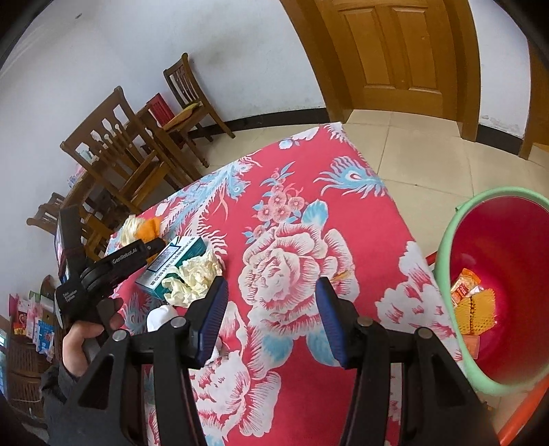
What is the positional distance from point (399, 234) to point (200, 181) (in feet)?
1.078

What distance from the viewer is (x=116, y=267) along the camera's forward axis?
0.542ft

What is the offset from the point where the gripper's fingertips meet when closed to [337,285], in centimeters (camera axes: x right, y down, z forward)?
(5.2, 1.2, 3.5)

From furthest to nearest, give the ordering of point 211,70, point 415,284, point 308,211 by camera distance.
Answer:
point 211,70 → point 308,211 → point 415,284

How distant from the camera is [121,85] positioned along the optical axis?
170.4cm

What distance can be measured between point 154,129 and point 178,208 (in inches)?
42.56

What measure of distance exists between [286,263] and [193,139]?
244.3cm

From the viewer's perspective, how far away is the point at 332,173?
0.242 meters

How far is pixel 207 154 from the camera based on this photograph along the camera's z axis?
5.992 feet

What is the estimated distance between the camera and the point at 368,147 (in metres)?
1.026

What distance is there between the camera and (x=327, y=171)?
247 mm

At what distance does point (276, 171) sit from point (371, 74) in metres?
1.293

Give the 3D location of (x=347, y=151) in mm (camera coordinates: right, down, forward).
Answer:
(98, -100, 253)

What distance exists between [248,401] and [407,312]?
0.147 meters

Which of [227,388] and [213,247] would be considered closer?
[227,388]

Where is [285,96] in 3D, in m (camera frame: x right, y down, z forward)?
(0.090, -0.923, 1.281)

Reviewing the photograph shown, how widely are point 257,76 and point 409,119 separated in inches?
42.38

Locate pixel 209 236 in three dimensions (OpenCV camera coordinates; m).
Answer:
(-0.082, 0.012, 0.267)

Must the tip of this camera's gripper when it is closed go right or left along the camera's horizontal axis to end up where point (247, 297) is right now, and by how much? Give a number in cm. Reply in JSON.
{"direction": "left", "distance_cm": 2.5}

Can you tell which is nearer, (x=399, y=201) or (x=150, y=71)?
(x=399, y=201)

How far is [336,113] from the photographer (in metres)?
1.197

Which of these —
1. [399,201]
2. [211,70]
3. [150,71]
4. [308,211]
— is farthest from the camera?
[150,71]

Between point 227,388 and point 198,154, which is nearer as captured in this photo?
point 227,388

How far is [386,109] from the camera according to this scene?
111.7 centimetres

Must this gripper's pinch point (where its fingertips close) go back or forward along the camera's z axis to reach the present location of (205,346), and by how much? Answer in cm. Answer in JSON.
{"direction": "back", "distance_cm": 5.9}

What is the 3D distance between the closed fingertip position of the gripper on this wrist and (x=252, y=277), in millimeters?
80

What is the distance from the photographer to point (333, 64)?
979 millimetres
